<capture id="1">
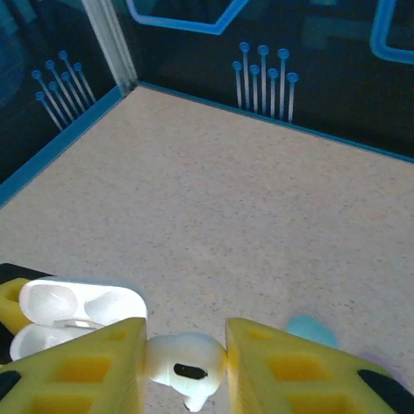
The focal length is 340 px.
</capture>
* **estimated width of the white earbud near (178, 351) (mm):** 20
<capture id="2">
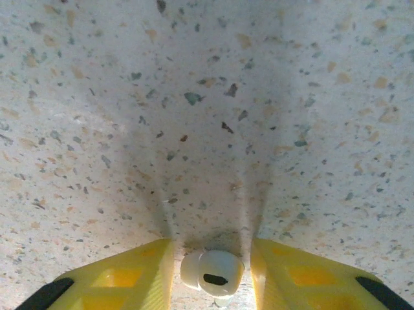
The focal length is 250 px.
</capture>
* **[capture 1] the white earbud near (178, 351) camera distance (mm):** 86
